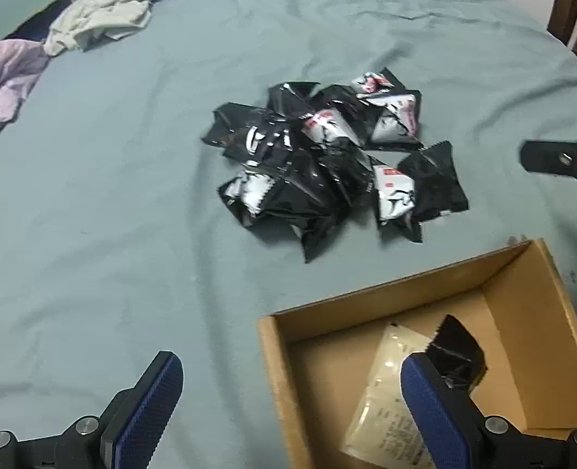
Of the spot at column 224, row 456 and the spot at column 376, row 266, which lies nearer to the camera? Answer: spot at column 224, row 456
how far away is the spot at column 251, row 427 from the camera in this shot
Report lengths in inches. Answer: 7.5
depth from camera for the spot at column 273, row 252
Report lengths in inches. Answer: 10.0
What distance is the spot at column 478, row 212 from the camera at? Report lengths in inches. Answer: 10.0
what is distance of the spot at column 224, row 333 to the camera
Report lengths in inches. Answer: 8.8
